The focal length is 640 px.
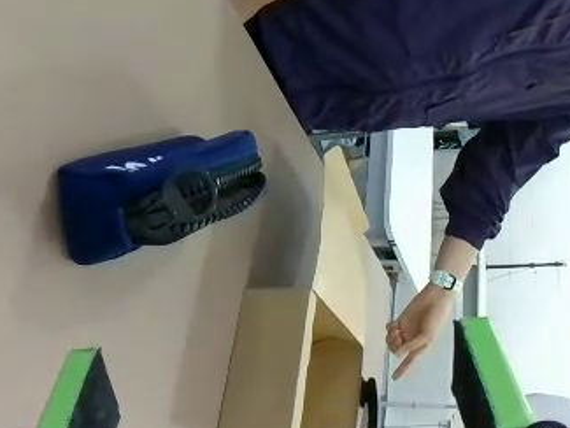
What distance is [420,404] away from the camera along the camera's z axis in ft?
12.572

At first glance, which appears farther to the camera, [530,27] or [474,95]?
[474,95]

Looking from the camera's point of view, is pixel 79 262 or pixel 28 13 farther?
pixel 79 262

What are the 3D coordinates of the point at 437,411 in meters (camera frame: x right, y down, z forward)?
(0.949, 1.238, 3.767)

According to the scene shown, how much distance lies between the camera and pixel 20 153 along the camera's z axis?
41.4 centimetres

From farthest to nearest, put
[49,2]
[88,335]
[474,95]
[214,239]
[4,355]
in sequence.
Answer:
[474,95] → [214,239] → [88,335] → [49,2] → [4,355]

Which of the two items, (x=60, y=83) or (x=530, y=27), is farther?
(x=530, y=27)

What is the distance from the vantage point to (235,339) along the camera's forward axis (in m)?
0.713

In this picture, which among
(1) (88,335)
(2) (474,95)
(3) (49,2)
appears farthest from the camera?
(2) (474,95)

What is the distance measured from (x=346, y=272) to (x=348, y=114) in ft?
0.813

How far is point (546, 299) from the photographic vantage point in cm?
437.6

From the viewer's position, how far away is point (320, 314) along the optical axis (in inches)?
31.30

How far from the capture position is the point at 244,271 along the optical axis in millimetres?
742

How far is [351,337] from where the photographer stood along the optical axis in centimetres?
86.9

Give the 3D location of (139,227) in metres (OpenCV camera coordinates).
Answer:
(-0.098, 0.009, 0.420)

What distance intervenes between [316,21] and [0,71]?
0.527m

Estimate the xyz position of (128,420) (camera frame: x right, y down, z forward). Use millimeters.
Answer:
(-135, 181, 525)

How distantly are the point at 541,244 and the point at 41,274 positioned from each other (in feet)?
15.392

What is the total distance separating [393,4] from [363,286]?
407mm

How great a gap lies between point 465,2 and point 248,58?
0.283m

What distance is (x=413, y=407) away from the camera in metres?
3.837

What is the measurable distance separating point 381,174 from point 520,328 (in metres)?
3.344

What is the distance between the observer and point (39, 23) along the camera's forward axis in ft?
1.407
